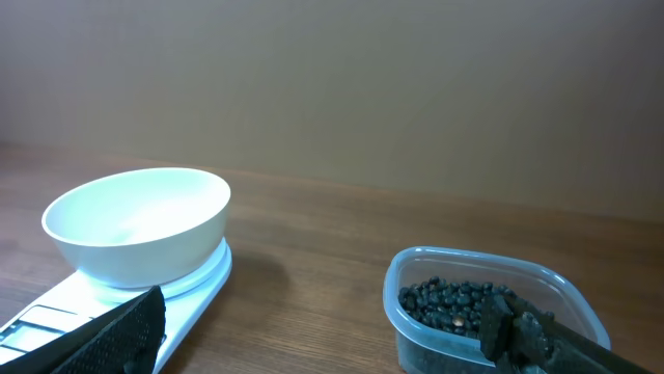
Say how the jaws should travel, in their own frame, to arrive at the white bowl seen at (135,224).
Left 229 mm; down 133 mm; forward 265 mm.
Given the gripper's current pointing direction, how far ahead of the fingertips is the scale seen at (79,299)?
170 mm.
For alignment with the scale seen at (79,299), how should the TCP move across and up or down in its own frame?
Left 238 mm; down 158 mm.
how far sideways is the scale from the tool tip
Left 238 mm.
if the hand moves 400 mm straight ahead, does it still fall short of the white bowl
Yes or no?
No.
